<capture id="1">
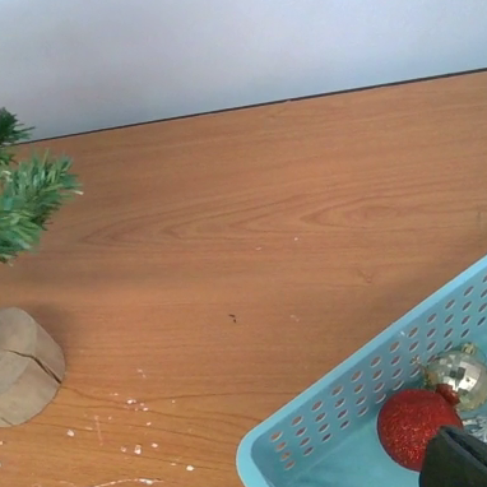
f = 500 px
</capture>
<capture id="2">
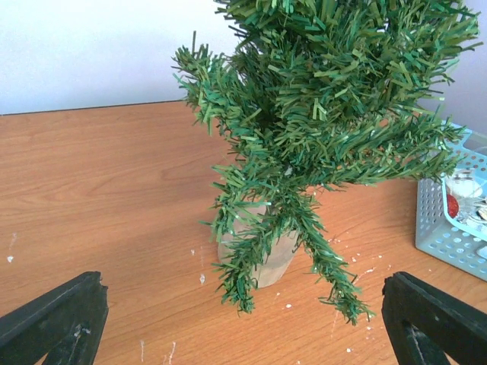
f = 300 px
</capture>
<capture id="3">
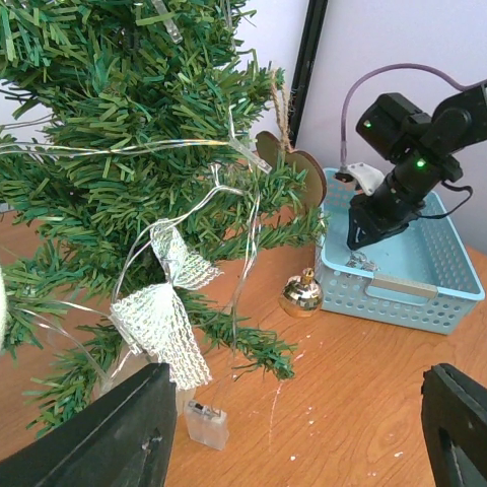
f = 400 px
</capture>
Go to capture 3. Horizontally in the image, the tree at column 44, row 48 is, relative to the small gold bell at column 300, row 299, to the left.
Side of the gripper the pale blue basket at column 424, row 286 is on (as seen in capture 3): right
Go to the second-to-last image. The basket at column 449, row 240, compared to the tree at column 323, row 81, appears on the right side in the image.
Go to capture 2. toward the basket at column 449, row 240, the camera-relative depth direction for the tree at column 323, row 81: farther
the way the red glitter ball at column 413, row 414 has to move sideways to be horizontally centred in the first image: left.
